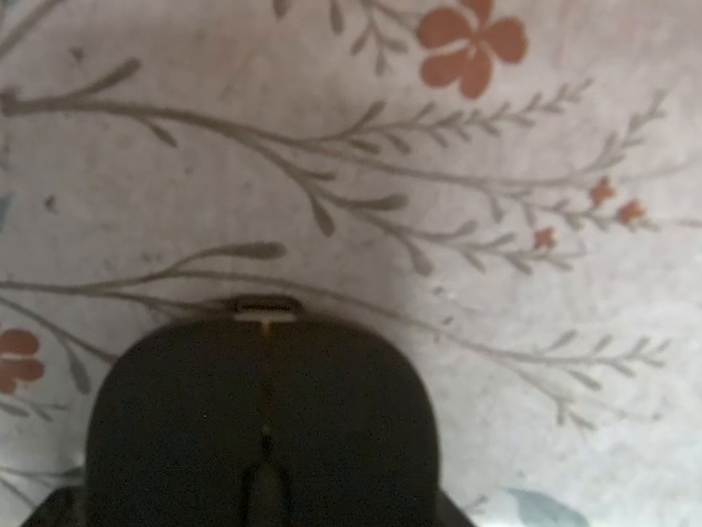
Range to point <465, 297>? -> Around 3.3in.
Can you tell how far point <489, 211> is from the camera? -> Around 3.1in.
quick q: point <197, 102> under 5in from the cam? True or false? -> True.
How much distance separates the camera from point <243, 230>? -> Around 2.8in.
